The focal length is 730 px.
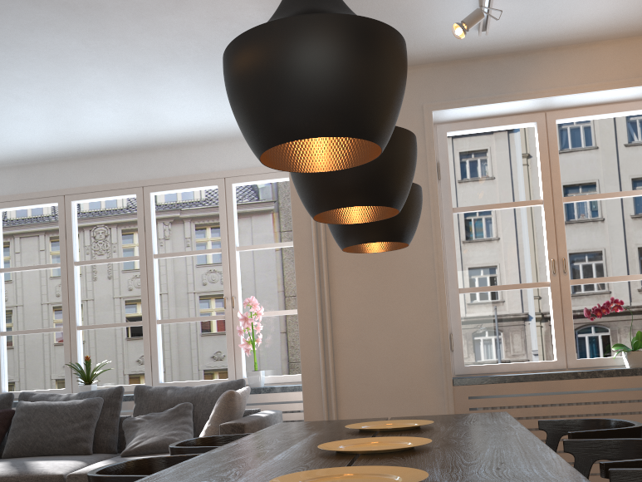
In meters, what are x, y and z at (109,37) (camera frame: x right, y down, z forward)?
(-1.15, -1.10, 4.10)

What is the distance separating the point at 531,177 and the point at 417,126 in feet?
163

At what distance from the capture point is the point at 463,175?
2205 inches

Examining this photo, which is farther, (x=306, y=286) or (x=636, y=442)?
(x=306, y=286)

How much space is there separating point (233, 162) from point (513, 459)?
4.42m

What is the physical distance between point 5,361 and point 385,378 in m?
38.6

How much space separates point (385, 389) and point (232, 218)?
6.70 ft

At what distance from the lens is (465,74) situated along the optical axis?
474 cm

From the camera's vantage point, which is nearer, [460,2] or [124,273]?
[460,2]

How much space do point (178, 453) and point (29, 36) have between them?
2508mm

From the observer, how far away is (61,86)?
4.70 metres

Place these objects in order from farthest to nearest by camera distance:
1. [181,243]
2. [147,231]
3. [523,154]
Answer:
1. [181,243]
2. [523,154]
3. [147,231]

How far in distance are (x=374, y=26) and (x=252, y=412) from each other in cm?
389

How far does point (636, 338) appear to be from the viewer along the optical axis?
14.6ft

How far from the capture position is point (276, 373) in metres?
58.9

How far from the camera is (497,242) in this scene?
179 feet

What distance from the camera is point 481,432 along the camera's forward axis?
99.3 inches

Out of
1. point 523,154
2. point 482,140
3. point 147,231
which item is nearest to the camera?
point 147,231

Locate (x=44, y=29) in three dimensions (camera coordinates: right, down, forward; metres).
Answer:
(-1.45, -1.10, 3.96)

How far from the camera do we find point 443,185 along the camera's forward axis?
193 inches

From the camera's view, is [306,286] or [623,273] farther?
[623,273]

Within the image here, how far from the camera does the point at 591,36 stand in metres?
4.53

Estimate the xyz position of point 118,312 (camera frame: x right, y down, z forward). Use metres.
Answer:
(-17.42, 6.09, 62.52)
